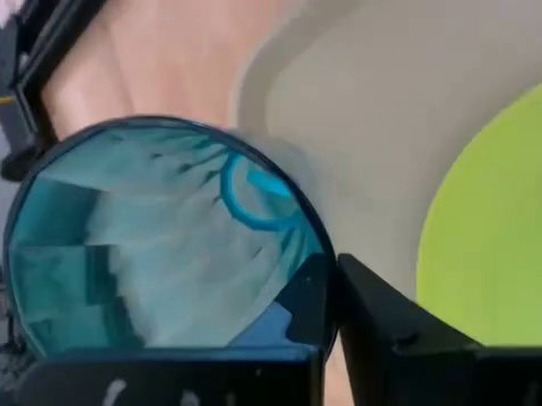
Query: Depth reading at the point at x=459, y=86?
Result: Roughly 20.5 centimeters.
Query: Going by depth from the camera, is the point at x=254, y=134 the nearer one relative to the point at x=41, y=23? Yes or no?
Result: yes
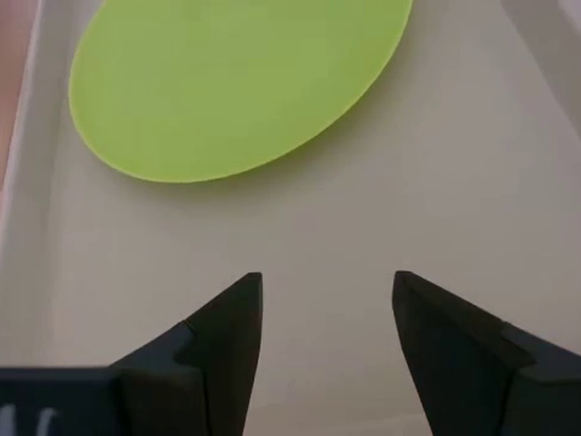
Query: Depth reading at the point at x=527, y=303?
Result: Roughly 16.3 centimeters.
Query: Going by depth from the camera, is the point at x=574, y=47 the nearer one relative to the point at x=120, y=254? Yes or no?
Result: yes
